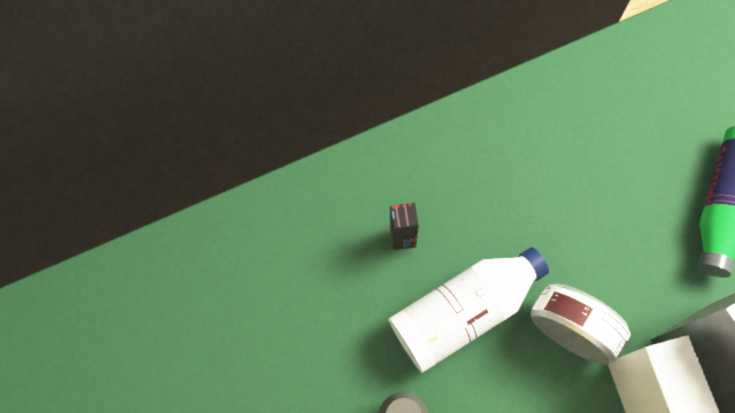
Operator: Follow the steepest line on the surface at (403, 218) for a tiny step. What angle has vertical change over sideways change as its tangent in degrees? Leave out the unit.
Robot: 0
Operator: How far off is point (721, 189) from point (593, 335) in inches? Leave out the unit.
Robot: 8.3
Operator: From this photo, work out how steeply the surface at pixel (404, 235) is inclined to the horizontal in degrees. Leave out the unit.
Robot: 90
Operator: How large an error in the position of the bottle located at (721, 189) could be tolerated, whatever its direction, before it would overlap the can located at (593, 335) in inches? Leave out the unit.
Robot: 4.1
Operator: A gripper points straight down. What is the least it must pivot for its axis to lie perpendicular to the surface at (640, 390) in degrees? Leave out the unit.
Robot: 90
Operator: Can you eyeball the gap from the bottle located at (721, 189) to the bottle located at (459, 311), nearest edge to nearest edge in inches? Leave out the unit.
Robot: 5.7
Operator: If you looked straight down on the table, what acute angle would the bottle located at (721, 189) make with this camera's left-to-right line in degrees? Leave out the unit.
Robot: 68
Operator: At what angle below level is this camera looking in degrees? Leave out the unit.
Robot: 72
